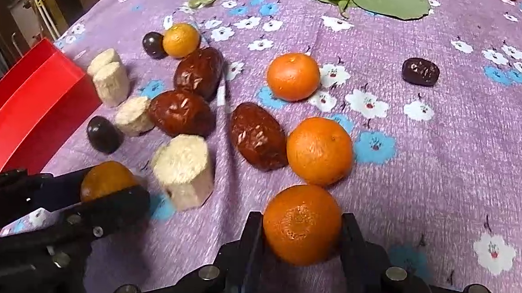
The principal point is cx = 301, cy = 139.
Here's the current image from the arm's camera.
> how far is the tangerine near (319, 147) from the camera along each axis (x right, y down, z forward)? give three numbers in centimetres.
(1.0, 0.0, 12.7)
